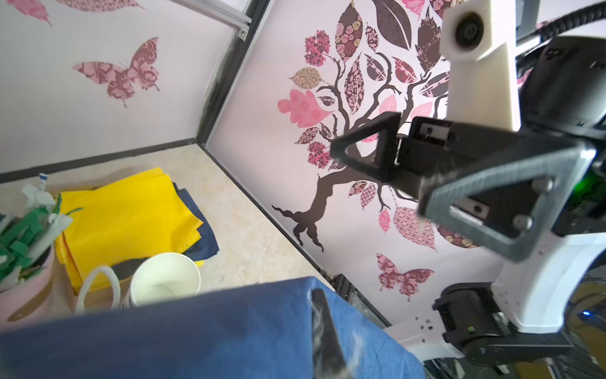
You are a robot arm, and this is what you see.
camera range to the spot at [307, 369]: 6.0 centimeters
distance camera to the spot at [488, 102]: 14.4 centimeters
closer to camera (the spot at [278, 168] vs the spot at [87, 134]): the spot at [87, 134]
farther of the spot at [200, 107] and the spot at [130, 44]: the spot at [200, 107]
Euclidean distance the spot at [130, 44] to the spot at [200, 107]: 31.2 centimeters
measured depth of the spot at [222, 157]: 87.2 centimeters
